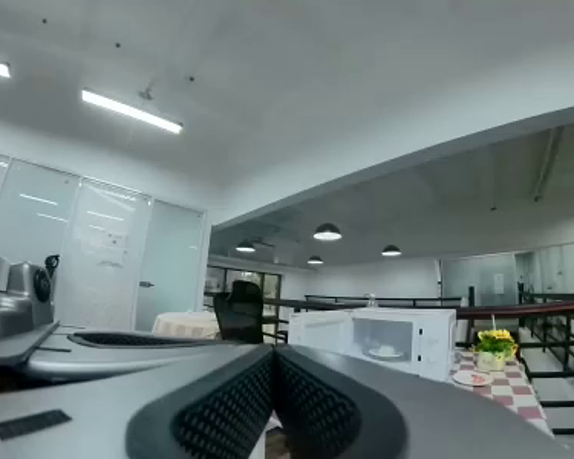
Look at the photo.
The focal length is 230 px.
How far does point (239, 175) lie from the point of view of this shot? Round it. Along the camera's viewing axis, point (239, 175) is 371 centimeters out.
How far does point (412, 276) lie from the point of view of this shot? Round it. Along the camera's viewing axis, point (412, 276) is 559 centimeters out.
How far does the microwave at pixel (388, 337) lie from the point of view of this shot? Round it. Along the camera's viewing axis, the microwave at pixel (388, 337) is 110 centimeters out.
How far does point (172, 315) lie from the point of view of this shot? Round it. Along the camera's viewing axis, point (172, 315) is 194 centimeters out.
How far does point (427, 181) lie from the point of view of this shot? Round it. Along the camera's viewing axis, point (427, 181) is 414 centimeters out.
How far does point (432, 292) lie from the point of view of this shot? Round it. Along the camera's viewing axis, point (432, 292) is 518 centimeters out.
